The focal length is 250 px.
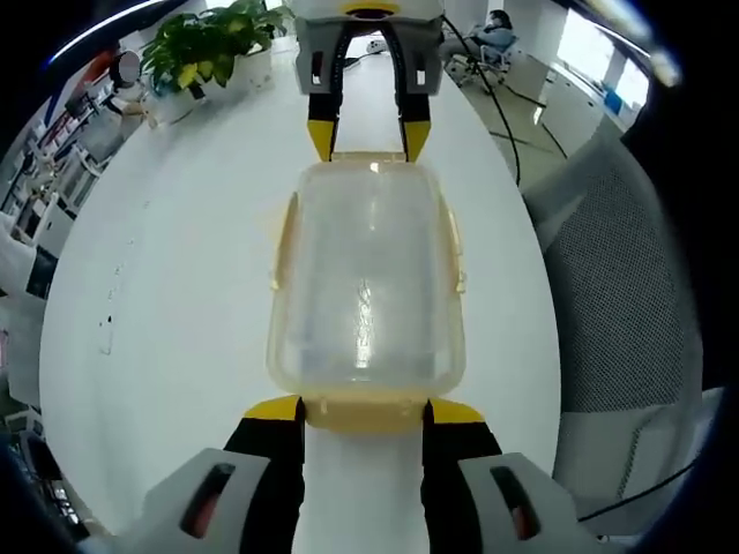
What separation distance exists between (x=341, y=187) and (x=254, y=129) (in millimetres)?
317

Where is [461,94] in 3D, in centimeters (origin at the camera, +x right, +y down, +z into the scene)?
(21.6, -43.4, 39.6)

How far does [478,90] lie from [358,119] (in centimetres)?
304.7

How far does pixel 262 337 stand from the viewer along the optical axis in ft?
0.680

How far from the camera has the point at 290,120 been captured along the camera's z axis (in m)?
0.342

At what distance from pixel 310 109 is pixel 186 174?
1.059 ft

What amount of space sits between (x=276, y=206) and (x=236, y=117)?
1.082 ft

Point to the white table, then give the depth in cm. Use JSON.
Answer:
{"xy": [174, 289], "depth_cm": 22.7}

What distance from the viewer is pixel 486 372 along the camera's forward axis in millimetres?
193

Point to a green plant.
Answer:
(209, 46)

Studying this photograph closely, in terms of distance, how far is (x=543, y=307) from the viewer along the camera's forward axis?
21.4 cm

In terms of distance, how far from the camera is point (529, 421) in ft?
0.560

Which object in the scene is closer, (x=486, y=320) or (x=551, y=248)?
(x=486, y=320)

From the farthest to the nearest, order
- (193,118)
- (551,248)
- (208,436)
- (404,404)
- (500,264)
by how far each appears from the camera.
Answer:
(193,118)
(551,248)
(500,264)
(208,436)
(404,404)

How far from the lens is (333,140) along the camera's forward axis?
0.542 ft

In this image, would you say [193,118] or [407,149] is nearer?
[407,149]

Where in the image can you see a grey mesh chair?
[624,289]

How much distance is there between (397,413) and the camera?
0.105m

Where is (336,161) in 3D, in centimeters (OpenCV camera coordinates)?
(-2.3, -9.7, 17.3)

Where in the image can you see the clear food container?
(367, 283)

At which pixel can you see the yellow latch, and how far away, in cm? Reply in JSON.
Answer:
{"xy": [366, 411], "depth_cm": 10.6}

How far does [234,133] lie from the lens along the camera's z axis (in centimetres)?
34.1
